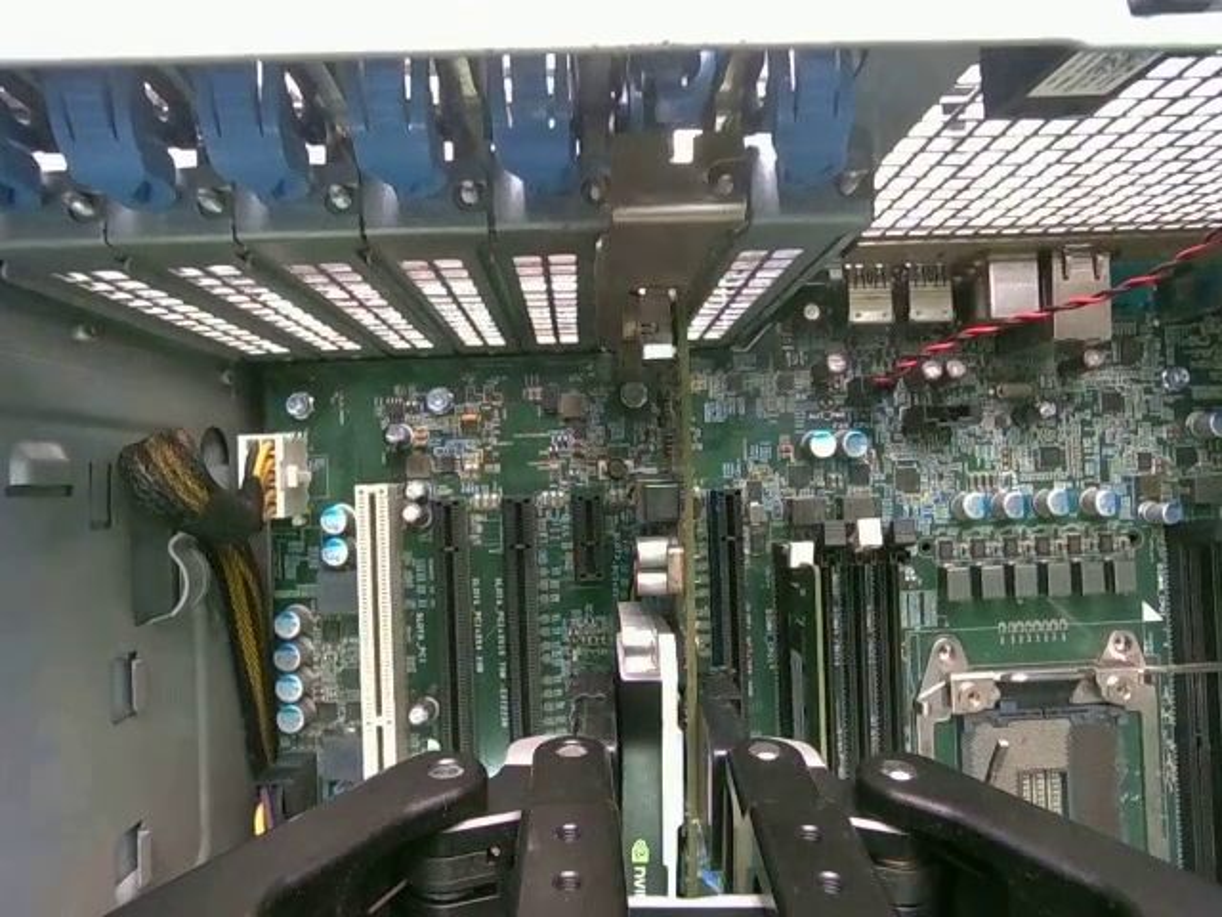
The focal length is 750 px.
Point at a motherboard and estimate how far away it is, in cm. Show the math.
Position in the image: (936, 554)
Endpoints: (273, 569), (1175, 569)
Size in the image = 1175 - 273 = 902 px
True size: about 27.6 cm
Distance from the camera = focal length * true size / size in the image = 750 * 27.6 / 902 = 22.9 cm
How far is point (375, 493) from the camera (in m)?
0.21
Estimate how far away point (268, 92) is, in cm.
10.4
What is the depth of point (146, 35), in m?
0.08
